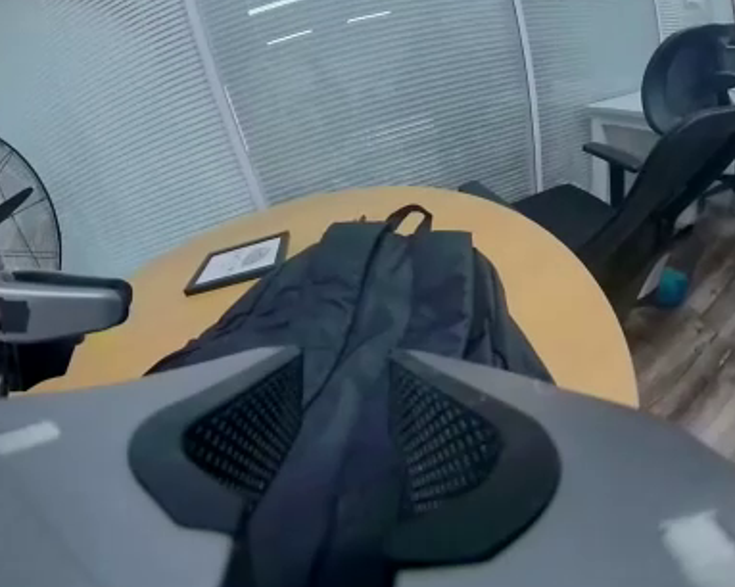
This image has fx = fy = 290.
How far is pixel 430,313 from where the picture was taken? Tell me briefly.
Along the camera's viewing axis, pixel 430,313 is 11.1 inches out.
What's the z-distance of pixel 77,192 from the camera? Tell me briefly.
Pixel 77,192 is at a depth of 28.3 inches.
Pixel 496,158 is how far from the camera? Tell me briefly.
The camera depth at pixel 496,158 is 38.7 inches.
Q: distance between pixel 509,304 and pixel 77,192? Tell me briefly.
Straight-line distance, pixel 509,304 to pixel 77,192: 51.5 inches.
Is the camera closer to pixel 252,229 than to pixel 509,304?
no
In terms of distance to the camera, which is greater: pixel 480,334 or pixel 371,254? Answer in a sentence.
Of pixel 480,334 and pixel 371,254, the camera is farther from pixel 371,254.
